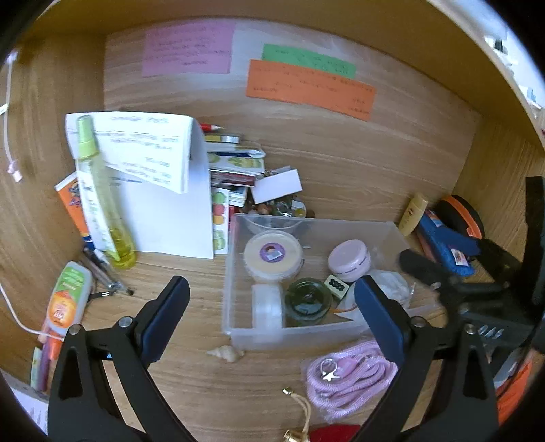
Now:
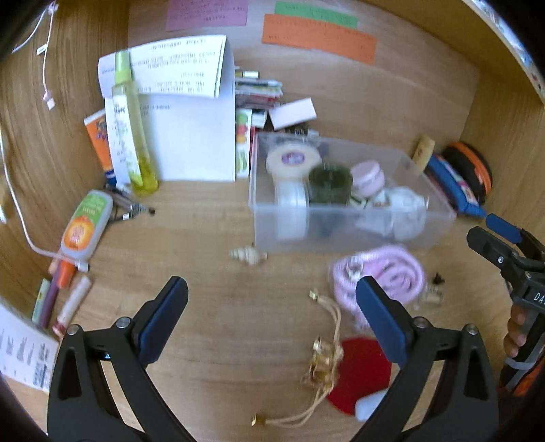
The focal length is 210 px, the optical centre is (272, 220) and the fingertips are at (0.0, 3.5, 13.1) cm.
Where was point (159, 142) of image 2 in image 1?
[133, 215]
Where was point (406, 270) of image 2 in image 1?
[382, 361]
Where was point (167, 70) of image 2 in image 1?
[131, 149]
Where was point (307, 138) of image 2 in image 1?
[290, 217]
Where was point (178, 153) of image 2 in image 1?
[154, 226]
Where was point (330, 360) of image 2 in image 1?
out of view
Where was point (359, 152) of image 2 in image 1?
[344, 228]
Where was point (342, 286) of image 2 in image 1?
[314, 387]
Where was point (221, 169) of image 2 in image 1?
[199, 247]
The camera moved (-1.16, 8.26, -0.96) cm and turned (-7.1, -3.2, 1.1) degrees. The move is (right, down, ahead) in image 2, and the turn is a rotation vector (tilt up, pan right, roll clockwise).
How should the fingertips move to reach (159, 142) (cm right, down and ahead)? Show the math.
In image 1: (133, 215)
Lens distortion: too large to triangulate
Depth by eye: about 26.4 cm
Right of the camera: about -16.9 cm
Down from the camera: about -11.5 cm
Offset = (right, down, depth) - fingertips = (-16.9, -11.5, 26.4) - (0.0, 3.5, 13.1) = (-16.9, -15.0, 13.3) cm
Between the fingers? no
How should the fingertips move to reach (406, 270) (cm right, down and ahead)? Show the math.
In image 1: (382, 361)
Lens distortion: too large to triangulate
Depth by eye: about 20.0 cm
Right of the camera: about 15.4 cm
Down from the camera: about 5.8 cm
Offset = (right, down, depth) - fingertips = (15.4, 5.8, 20.0) - (0.0, 3.5, 13.1) = (15.4, 2.3, 6.9) cm
Between the fingers? no
